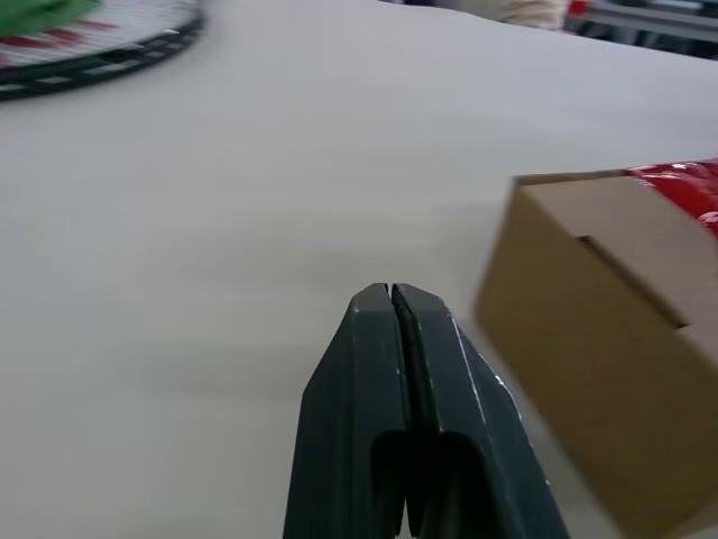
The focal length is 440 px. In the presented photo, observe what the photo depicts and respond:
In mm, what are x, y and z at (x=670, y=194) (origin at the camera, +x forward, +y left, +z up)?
(147, -104, 26)

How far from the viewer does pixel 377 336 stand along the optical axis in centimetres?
6.9

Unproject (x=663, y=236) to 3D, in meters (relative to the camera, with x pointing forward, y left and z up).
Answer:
(0.127, -0.088, 0.010)

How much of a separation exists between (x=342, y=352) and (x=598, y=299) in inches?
3.28

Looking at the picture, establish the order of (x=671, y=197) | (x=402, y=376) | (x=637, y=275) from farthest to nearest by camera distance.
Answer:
(x=671, y=197) → (x=637, y=275) → (x=402, y=376)

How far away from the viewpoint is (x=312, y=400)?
0.065 metres

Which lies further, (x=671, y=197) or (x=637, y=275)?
(x=671, y=197)

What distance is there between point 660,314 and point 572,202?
0.047 metres

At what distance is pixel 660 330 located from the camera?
10.2 centimetres

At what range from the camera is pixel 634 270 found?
0.111m

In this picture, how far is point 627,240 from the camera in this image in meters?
0.123

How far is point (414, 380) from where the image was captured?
0.065 m

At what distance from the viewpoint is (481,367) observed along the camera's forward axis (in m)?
0.067

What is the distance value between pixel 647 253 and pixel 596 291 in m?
0.018

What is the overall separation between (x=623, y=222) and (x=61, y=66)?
0.336m

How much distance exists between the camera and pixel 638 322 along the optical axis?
0.107m

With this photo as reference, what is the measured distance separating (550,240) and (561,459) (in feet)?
0.216

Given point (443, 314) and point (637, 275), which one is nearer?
point (443, 314)

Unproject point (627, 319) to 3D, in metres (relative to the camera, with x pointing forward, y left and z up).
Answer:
(0.110, -0.067, -0.012)

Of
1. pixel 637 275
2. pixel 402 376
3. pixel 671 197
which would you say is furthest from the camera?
pixel 671 197

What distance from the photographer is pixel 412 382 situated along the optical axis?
6.5cm
